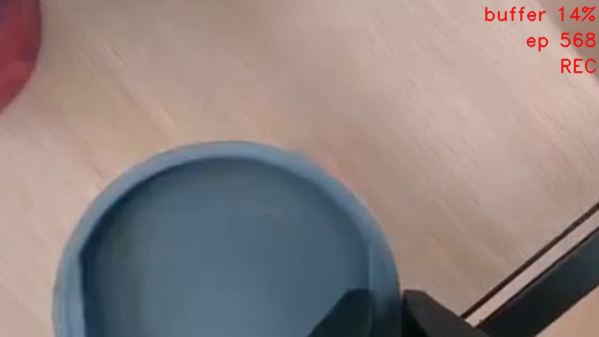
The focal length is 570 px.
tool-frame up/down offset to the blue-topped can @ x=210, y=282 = 0.6 cm up
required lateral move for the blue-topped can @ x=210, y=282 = left
